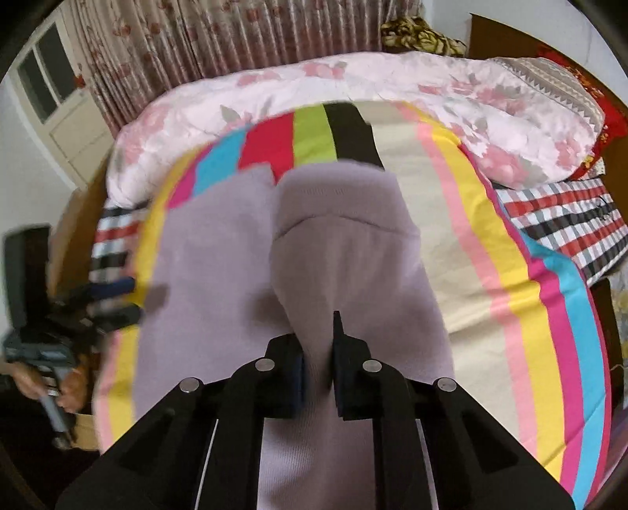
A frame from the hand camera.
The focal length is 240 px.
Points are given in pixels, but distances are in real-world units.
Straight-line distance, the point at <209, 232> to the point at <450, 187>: 23.3 centimeters.
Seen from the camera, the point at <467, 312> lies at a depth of 15.1 centimeters.
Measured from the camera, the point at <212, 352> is 15.1 centimeters away.
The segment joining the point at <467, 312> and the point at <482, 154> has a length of 41.2 centimeters.
